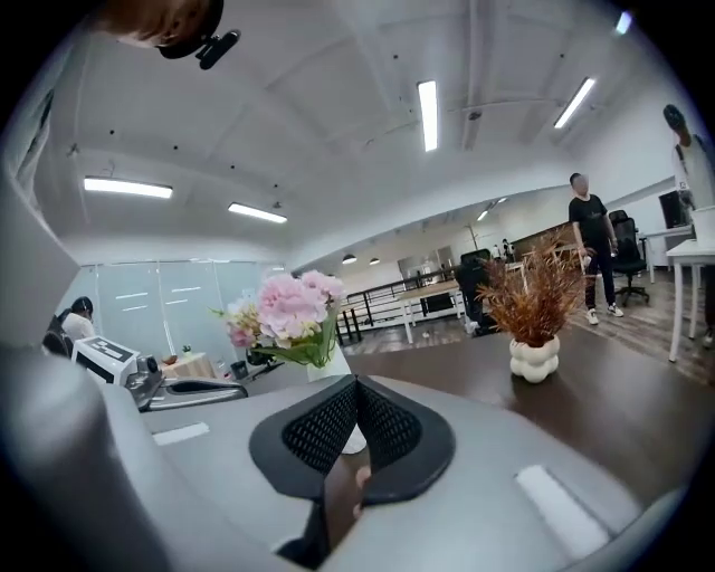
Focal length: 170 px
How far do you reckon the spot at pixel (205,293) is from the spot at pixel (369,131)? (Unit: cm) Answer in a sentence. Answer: The segment joining the spot at pixel (205,293) and the spot at pixel (369,131) has a length of 412.9 cm.
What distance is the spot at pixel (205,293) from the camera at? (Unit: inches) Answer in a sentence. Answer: In this image, the depth of the spot at pixel (205,293) is roughly 98.0 in.
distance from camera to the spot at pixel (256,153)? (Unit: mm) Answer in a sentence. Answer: Seen from the camera, the spot at pixel (256,153) lies at a depth of 2145 mm.
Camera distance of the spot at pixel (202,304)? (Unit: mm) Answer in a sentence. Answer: The spot at pixel (202,304) sits 2412 mm from the camera.
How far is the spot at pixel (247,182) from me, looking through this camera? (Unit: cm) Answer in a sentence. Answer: The spot at pixel (247,182) sits 265.1 cm from the camera.
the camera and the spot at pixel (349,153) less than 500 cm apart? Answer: Yes.
